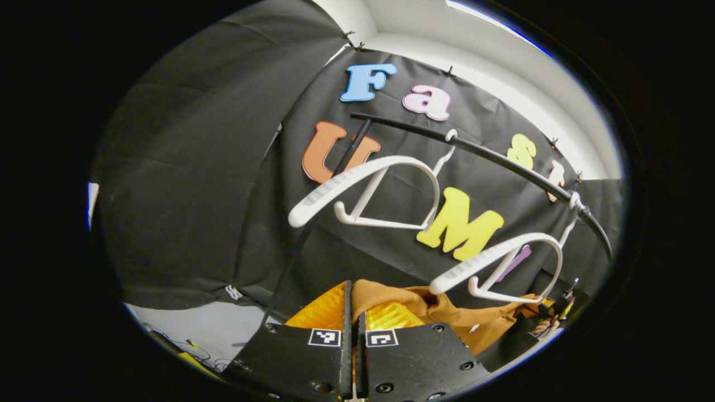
Query: Please report the distance between the lens and the point at column 363, row 112. Use centimetres.
Result: 73.8 cm
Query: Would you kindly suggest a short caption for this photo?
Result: White hangers before colourful letters
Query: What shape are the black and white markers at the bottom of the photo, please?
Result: They are roughly rectangular.
Query: Give me the depth of the black rail located at column 491, row 153. Use centimetres.
Result: 18.7 cm
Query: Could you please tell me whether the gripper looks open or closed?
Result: The gripper looks closed or very nearly so, with its two black jaws close together.
